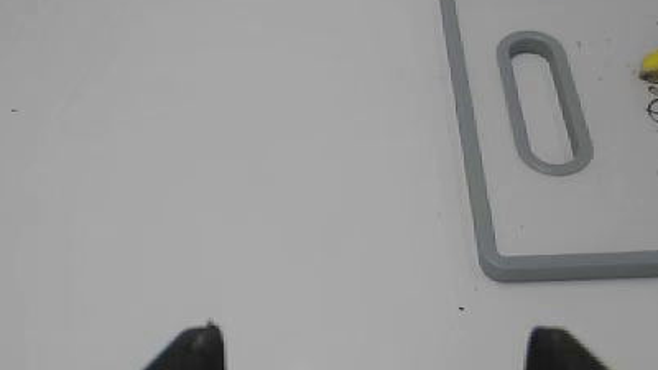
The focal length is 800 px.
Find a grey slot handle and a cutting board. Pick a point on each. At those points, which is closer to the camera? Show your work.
Grey slot handle: at (520, 43), depth ≈ 48.8 cm
Cutting board: at (607, 173), depth ≈ 42.2 cm
Depths: 42.2 < 48.8
Closer to the camera: cutting board
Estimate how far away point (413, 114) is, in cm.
45.8
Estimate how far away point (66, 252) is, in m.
0.404
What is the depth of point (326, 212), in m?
0.415
